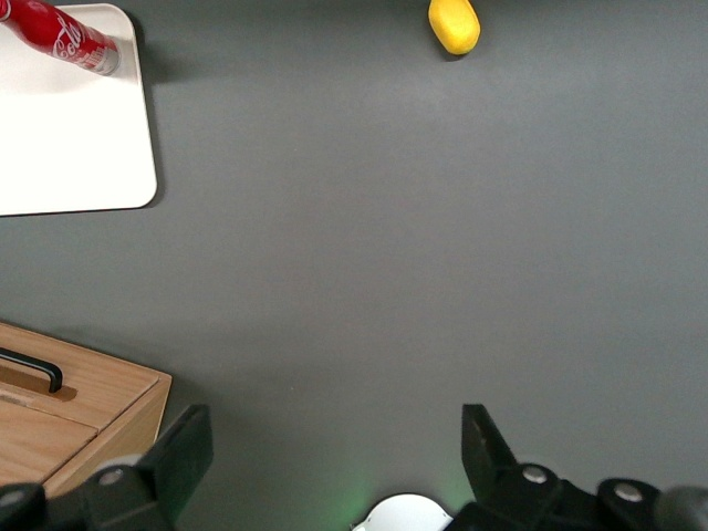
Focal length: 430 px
The range from the camera to pixel <276, 235> is 0.630 m.
The range from the camera to pixel <120, 306> is 0.648 m.
From the viewpoint of this photo, pixel <534, 212> is 0.626 m away.
The distance from the camera to pixel <190, 147> is 0.604 m.
The 3D distance between pixel <19, 180> and pixel <534, 212> comes to 0.751 m.
